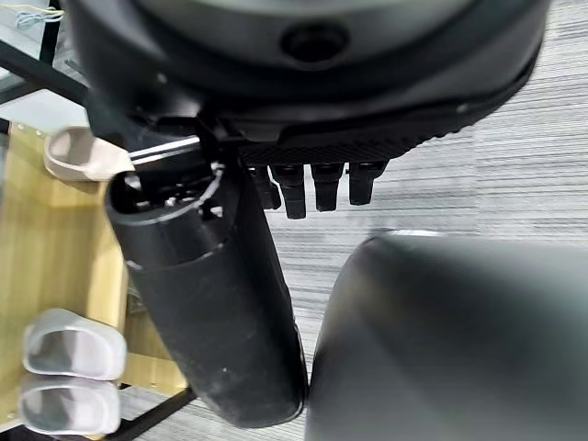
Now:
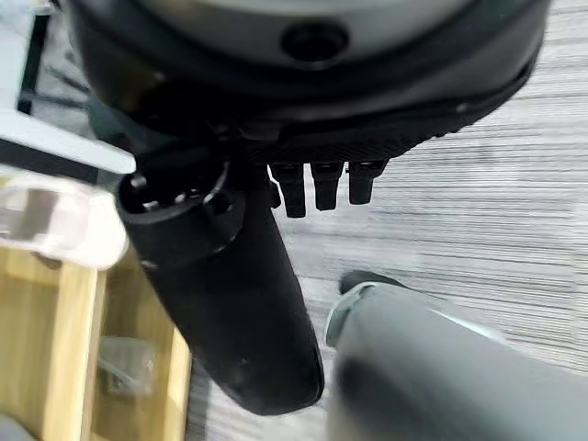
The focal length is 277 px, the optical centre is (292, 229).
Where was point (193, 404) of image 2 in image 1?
hidden
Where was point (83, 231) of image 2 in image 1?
hidden
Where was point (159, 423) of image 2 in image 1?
hidden
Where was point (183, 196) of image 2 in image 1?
on the gripper
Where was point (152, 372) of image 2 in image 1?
hidden
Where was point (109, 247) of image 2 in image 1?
hidden
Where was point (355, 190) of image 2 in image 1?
on the gripper
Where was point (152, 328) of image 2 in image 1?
hidden
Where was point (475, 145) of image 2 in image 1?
hidden
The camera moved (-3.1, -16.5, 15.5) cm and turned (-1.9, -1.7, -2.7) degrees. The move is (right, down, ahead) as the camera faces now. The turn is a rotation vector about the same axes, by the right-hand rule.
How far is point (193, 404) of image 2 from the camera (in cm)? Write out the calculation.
Same point in image 1: hidden, so can't triangulate
Depth ≈ 59.2 cm
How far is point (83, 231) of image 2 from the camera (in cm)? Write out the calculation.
Same point in image 1: hidden, so can't triangulate
Depth ≈ 31.1 cm
